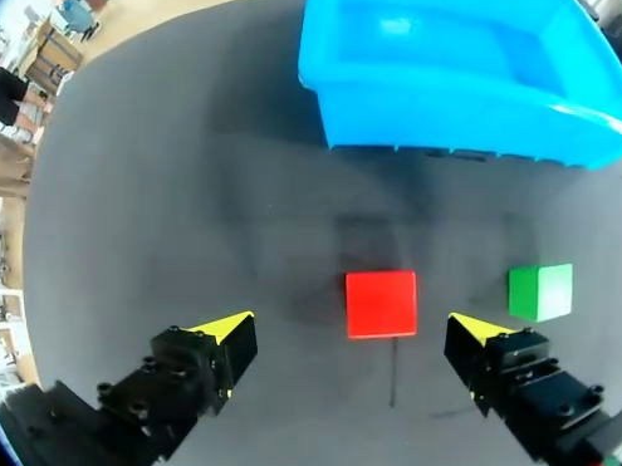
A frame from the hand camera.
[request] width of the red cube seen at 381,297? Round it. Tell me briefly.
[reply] The true width of the red cube seen at 381,297 is 3 cm.
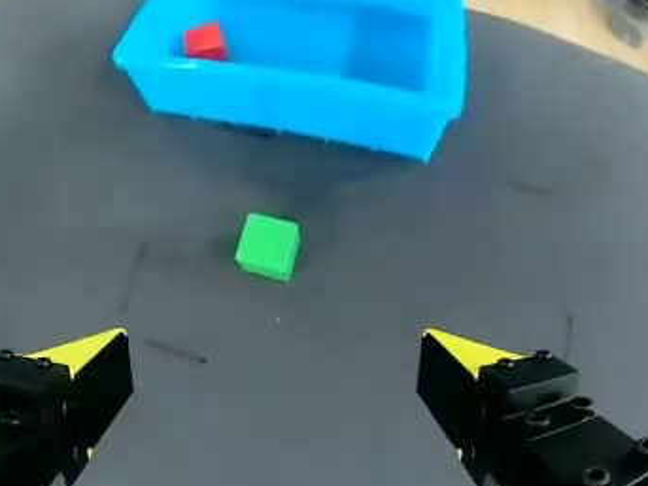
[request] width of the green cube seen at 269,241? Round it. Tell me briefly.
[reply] The true width of the green cube seen at 269,241 is 3 cm.
